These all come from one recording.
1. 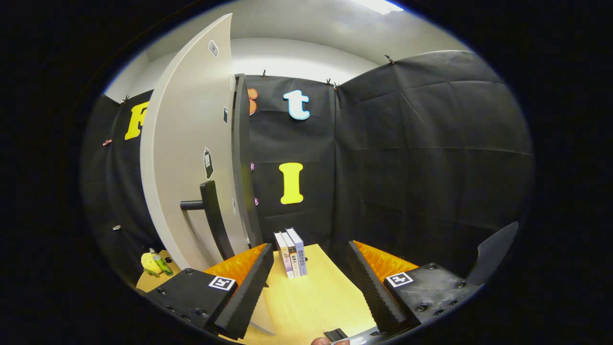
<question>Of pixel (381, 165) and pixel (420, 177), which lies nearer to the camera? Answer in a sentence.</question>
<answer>The nearer to the camera, of pixel (381, 165) and pixel (420, 177), is pixel (420, 177).</answer>
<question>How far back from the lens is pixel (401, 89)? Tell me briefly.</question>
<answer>Pixel (401, 89) has a depth from the camera of 64.1 centimeters.</answer>
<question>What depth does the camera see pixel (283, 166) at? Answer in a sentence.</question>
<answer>Relative to the camera, pixel (283, 166) sits at a depth of 107.0 centimeters.</answer>
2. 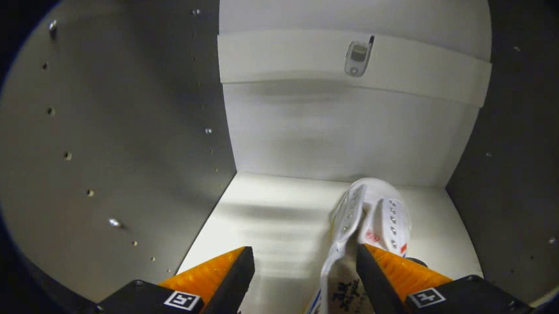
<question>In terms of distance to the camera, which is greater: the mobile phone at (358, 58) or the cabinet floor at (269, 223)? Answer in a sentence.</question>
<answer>Between the mobile phone at (358, 58) and the cabinet floor at (269, 223), the one lying at greater depth is the cabinet floor.</answer>
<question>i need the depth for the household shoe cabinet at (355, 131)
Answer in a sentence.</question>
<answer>The camera is separated from the household shoe cabinet at (355, 131) by 25.8 centimeters.</answer>
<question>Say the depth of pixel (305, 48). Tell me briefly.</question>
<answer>From the lens, pixel (305, 48) is about 21.0 centimeters away.</answer>
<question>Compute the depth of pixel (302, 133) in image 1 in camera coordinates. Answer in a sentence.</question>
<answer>Measured from the camera, pixel (302, 133) in image 1 is 110.5 centimeters away.</answer>
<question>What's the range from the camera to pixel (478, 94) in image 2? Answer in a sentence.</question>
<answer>Pixel (478, 94) in image 2 lies at roughly 17.1 centimeters from the camera.</answer>
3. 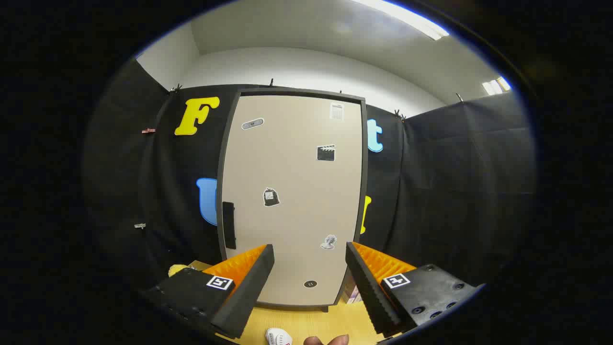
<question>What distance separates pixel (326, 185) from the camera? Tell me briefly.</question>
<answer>The distance from the camera to pixel (326, 185) is 36.2 centimeters.</answer>
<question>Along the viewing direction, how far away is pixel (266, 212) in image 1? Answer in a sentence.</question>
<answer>Along the camera's viewing axis, pixel (266, 212) in image 1 is 105.1 centimeters out.</answer>
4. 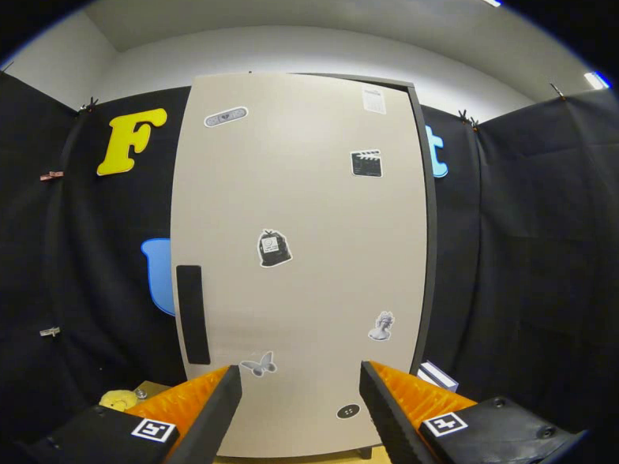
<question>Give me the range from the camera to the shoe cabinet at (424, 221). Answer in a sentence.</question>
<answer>The shoe cabinet at (424, 221) appears at a camera distance of 35.4 centimeters.</answer>
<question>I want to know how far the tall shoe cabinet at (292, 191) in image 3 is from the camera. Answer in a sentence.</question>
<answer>Seen from the camera, the tall shoe cabinet at (292, 191) in image 3 lies at a depth of 34.9 centimeters.</answer>
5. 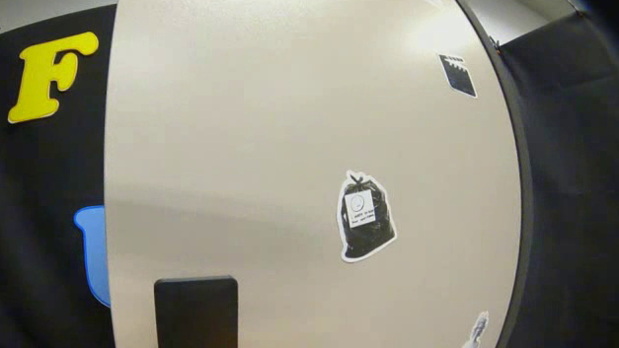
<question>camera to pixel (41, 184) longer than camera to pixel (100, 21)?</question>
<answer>no</answer>
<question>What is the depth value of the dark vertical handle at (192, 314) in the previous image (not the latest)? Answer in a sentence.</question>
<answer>The dark vertical handle at (192, 314) in the previous image (not the latest) is at a depth of 27.6 centimeters.</answer>
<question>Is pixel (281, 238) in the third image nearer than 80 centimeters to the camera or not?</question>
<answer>yes</answer>
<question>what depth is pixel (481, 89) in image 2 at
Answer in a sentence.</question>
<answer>From where the picture was taken, pixel (481, 89) in image 2 is about 16.6 centimeters away.</answer>
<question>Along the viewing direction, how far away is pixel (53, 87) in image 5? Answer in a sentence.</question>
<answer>Pixel (53, 87) in image 5 has a depth from the camera of 69.9 centimeters.</answer>
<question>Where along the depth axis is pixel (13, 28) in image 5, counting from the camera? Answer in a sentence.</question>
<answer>Seen from the camera, pixel (13, 28) in image 5 lies at a depth of 70.4 centimeters.</answer>
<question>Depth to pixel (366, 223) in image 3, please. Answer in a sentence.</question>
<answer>Measured from the camera, pixel (366, 223) in image 3 is 106.8 centimeters away.</answer>
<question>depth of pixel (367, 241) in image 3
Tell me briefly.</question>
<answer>The depth at pixel (367, 241) in image 3 is 106.9 centimeters.</answer>
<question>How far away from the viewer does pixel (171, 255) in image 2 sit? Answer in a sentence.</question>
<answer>Looking through the camera, pixel (171, 255) in image 2 is about 18.1 centimeters away.</answer>
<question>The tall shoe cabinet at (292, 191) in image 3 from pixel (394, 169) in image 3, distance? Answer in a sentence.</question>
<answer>The tall shoe cabinet at (292, 191) in image 3 and pixel (394, 169) in image 3 are 106.0 centimeters apart.</answer>
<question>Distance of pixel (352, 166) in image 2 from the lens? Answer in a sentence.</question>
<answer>The distance from the camera to pixel (352, 166) in image 2 is 29.1 centimeters.</answer>
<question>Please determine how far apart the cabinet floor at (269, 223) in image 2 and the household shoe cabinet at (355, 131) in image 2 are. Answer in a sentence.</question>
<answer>As the crow flies, the cabinet floor at (269, 223) in image 2 to the household shoe cabinet at (355, 131) in image 2 is 17.1 centimeters.</answer>
